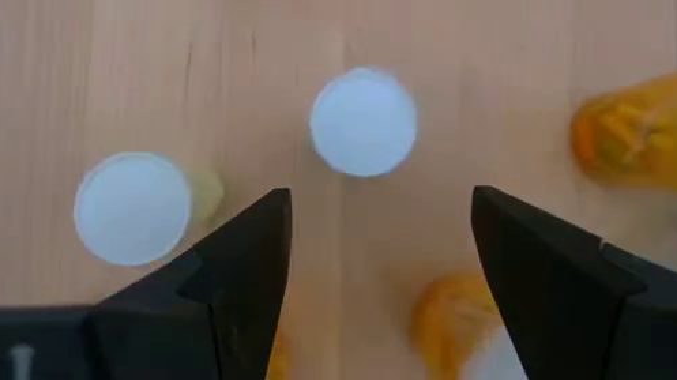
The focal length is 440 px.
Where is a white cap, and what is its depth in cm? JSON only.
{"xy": [132, 203], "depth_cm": 10.3}
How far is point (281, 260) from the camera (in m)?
0.09
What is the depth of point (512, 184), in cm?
17.5
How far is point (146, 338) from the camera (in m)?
0.04
